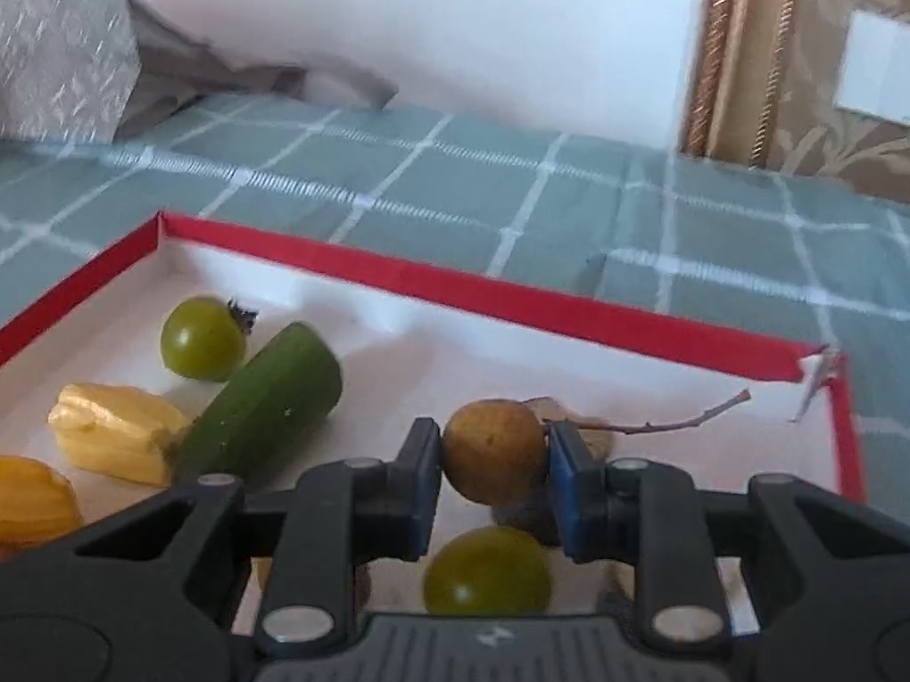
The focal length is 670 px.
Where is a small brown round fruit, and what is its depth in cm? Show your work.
Position in the image: (495, 446)
Endpoints: (494, 399), (494, 505)
Size in pixels = 505 - 399 = 106 px
Real size ~ 2.2 cm
Distance = focal length * real size / size in pixels = 670 * 2.2 / 106 = 13.9 cm
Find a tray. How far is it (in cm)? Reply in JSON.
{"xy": [421, 337], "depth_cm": 28.2}
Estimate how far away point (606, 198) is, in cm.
44.0
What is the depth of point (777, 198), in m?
0.466
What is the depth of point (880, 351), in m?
0.311
